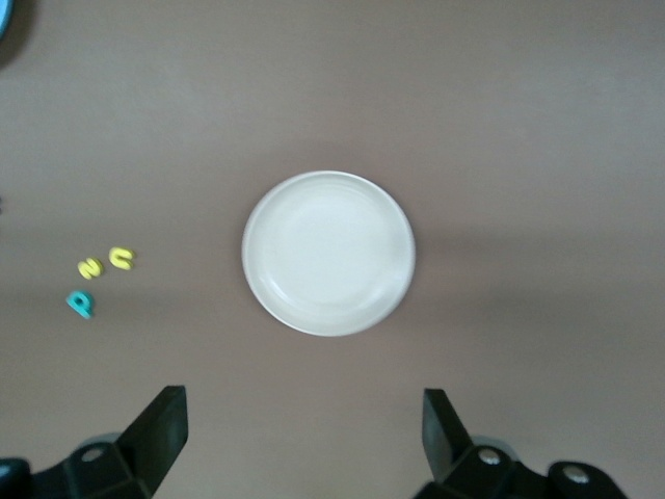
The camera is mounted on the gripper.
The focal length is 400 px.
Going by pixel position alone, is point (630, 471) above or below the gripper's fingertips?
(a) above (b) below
b

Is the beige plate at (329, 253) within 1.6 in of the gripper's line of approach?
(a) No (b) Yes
b

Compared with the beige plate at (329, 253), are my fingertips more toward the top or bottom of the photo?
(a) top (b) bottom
b

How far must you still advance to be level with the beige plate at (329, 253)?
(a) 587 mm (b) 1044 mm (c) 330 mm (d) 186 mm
c

